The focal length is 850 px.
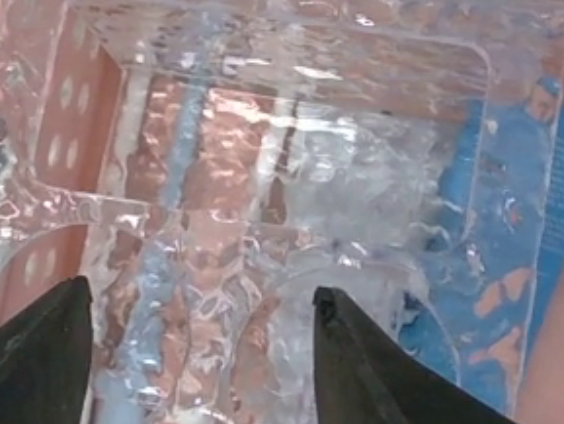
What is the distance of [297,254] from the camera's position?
158 millimetres

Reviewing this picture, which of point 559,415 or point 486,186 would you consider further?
point 559,415

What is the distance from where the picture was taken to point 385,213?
0.759 ft

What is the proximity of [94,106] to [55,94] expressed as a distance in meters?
0.054

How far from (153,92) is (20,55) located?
0.256 ft

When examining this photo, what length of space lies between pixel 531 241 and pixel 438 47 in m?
0.038

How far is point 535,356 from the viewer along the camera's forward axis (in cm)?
24.6

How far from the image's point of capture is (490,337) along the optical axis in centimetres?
15.3

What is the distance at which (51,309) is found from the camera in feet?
0.411

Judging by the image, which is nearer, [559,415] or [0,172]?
[0,172]

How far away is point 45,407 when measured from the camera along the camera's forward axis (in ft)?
0.361

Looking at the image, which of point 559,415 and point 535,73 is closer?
point 535,73

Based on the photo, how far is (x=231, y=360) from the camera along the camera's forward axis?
158 mm

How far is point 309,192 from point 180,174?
0.118 ft

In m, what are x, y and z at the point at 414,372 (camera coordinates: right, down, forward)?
(0.016, 0.019, 0.102)

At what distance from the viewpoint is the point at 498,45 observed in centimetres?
14.7

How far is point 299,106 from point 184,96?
32 millimetres

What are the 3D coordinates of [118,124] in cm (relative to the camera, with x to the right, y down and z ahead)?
(-4.6, -2.5, 23.4)

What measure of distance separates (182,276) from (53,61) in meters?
0.047

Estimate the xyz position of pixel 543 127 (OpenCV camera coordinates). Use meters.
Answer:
(0.043, -0.014, 0.144)

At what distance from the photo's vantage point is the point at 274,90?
225 mm
